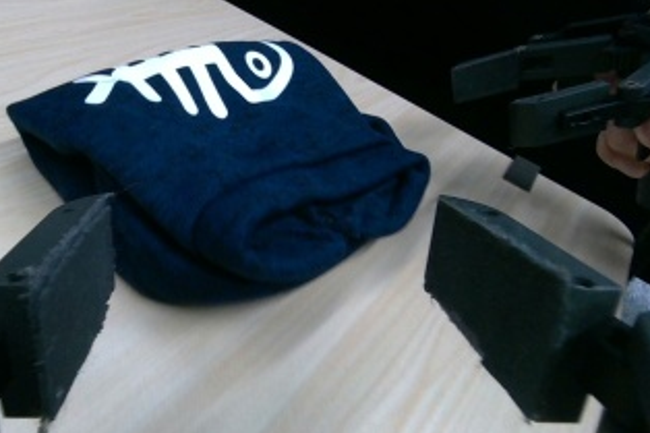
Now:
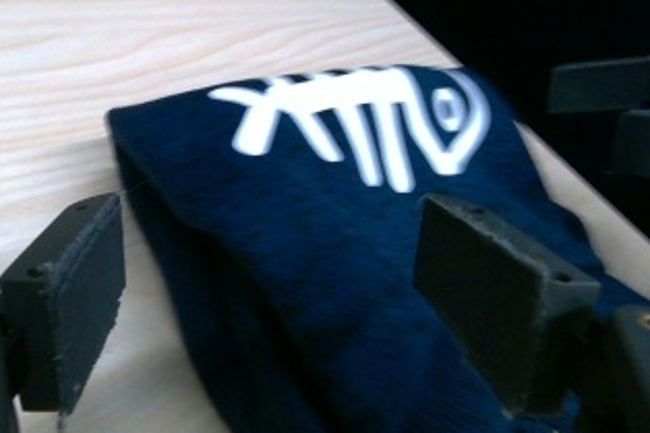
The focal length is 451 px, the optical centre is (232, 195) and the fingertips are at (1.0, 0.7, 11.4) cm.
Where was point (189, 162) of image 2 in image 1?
[60, 118]
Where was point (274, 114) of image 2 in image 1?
[115, 83]
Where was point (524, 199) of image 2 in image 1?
[334, 113]
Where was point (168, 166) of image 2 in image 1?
[48, 124]
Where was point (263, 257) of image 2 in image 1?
[120, 162]
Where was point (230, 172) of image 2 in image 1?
[85, 116]
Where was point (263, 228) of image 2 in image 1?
[116, 144]
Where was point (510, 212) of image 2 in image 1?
[319, 122]
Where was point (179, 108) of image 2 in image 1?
[53, 93]
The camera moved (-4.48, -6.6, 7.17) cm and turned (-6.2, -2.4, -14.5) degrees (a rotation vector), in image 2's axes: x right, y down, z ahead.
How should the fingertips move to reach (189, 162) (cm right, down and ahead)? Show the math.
Same point in image 1: (60, 118)
Lens distortion: small
Without the rotation = (60, 118) rotated by (6.2, 2.4, 14.5) degrees = (108, 29)
Parallax in y = 29 - 162 = -133 px
Pixels from centre = 29 - 195 = -166 px
Depth = (focal length × move down - pixels from centre × move ahead) / parallax = (451 × (-6.6) - (-166) × 7.17) / (-133) = (-2976.6 - (-1190.22)) / (-133) = -1786.38 / (-133) = 13.4 cm
Right of the camera = (x - centre x) × depth / focal length = (189 - 232) × 13.4 / 451 = -1.3 cm
Down from the camera = (y - centre y) × depth / focal length = (162 - 195) × 13.4 / 451 = -1.0 cm
From the fingertips = (right, down, depth) - fingertips = (-1.3, -1.0, 13.4) - (1.0, 0.7, 11.4) = (-2.3, -1.7, 2.0) cm
If I closed now, would that point be between the fingertips? no
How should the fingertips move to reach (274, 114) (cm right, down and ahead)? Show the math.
Same point in image 1: (115, 83)
Lens distortion: small
Without the rotation = (115, 83) rotated by (6.2, 2.4, 14.5) degrees = (170, 7)
Parallax in y = 7 - 114 = -107 px
Pixels from centre = 7 - 195 = -188 px
Depth = (focal length × move down - pixels from centre × move ahead) / parallax = (451 × (-6.6) - (-188) × 7.17) / (-107) = (-2976.6 - (-1347.96)) / (-107) = -1628.64 / (-107) = 15.2 cm
Right of the camera = (x - centre x) × depth / focal length = (274 - 232) × 15.2 / 451 = 1.4 cm
Down from the camera = (y - centre y) × depth / focal length = (114 - 195) × 15.2 / 451 = -2.7 cm
From the fingertips = (right, down, depth) - fingertips = (1.4, -2.7, 15.2) - (1.0, 0.7, 11.4) = (0.4, -3.4, 3.8) cm
If I closed now, would that point be between the fingertips? no
